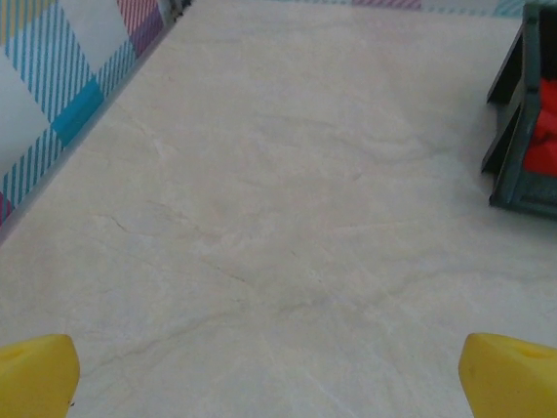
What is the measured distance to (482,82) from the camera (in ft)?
1.252

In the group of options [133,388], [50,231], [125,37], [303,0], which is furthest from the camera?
[303,0]

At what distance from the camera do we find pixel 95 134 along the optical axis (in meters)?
0.358

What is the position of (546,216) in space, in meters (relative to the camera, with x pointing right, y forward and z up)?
(0.175, 0.254, -0.005)

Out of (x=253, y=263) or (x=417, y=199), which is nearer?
(x=253, y=263)

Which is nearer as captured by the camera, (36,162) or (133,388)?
(133,388)

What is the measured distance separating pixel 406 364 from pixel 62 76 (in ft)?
1.364

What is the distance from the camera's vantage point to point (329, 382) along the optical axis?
0.222 metres

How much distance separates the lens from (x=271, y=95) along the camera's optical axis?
38.4 cm

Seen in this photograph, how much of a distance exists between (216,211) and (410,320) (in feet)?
0.520

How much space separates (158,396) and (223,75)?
313 millimetres

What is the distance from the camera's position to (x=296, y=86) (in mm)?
391

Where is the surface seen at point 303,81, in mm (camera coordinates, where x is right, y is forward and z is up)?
(26, 395, 131)

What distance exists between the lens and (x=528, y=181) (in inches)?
9.92

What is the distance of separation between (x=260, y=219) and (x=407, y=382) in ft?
0.479

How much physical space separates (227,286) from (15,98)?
274mm

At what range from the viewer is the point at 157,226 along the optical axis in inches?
11.52

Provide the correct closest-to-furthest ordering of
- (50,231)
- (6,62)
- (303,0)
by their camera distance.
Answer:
(50,231), (6,62), (303,0)

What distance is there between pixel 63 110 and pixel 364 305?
1.204ft

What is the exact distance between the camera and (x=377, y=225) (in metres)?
0.286

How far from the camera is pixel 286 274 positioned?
0.866 feet

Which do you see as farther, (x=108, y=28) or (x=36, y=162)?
(x=108, y=28)

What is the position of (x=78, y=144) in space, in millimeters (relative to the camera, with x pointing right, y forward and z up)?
(-192, 359, 62)
